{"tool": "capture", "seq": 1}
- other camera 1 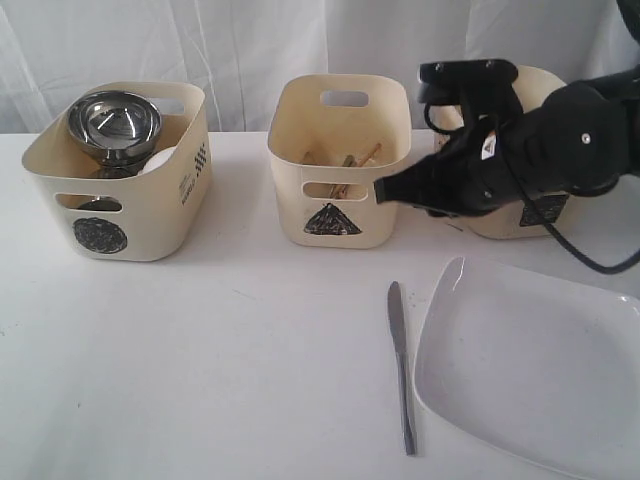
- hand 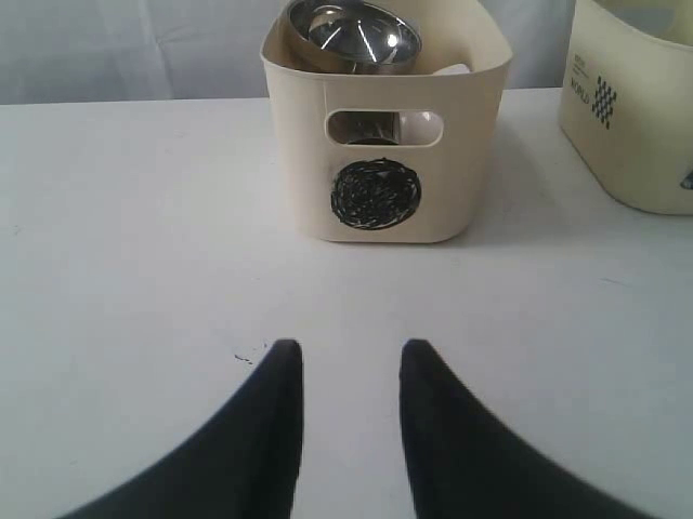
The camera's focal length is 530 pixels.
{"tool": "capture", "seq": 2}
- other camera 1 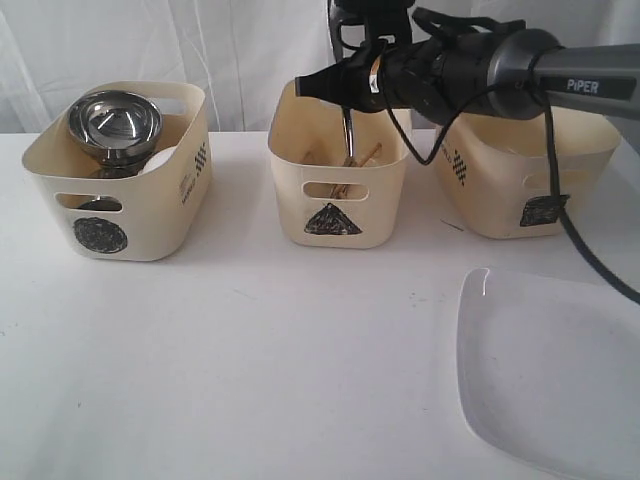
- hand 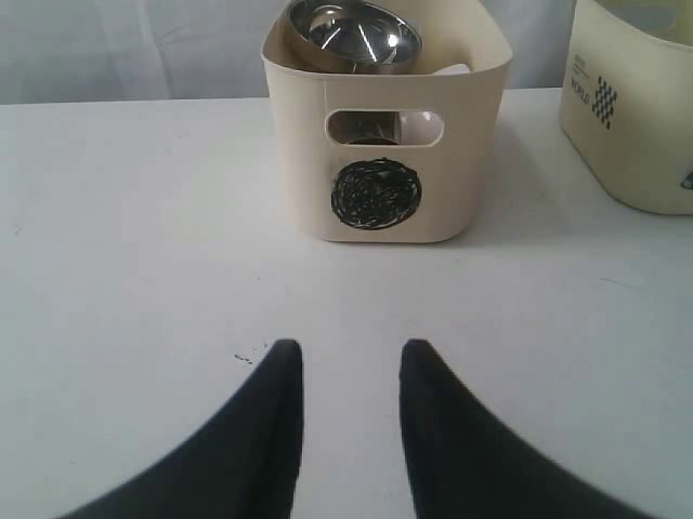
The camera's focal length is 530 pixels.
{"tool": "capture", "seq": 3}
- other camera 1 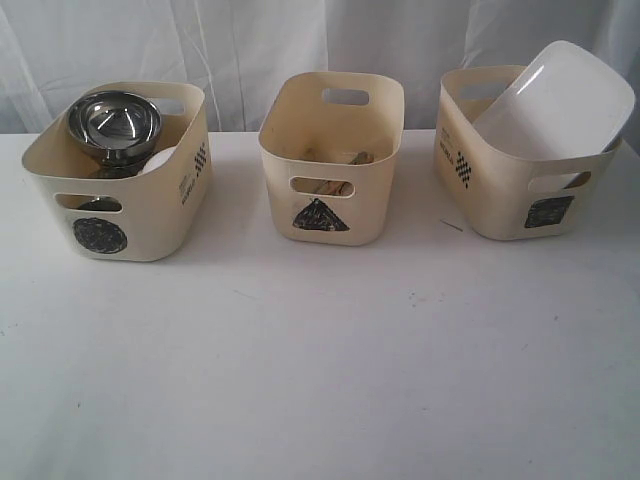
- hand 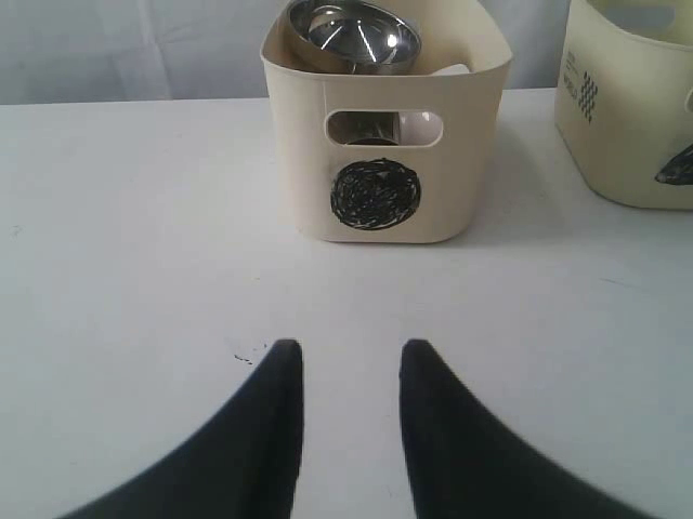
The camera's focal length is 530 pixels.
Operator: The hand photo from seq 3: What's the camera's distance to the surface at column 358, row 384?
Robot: Close to 31.2 cm.
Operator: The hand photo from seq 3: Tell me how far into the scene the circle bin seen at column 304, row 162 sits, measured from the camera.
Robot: The camera is 37.0 cm from the circle bin seen at column 304, row 162.
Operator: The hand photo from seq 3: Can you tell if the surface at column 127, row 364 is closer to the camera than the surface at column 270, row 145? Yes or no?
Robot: Yes
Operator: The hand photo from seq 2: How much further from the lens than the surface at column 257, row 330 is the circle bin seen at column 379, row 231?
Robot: The circle bin seen at column 379, row 231 is 5.5 cm farther back.
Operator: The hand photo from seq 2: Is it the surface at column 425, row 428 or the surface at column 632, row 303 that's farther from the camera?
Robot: The surface at column 632, row 303 is the more distant one.
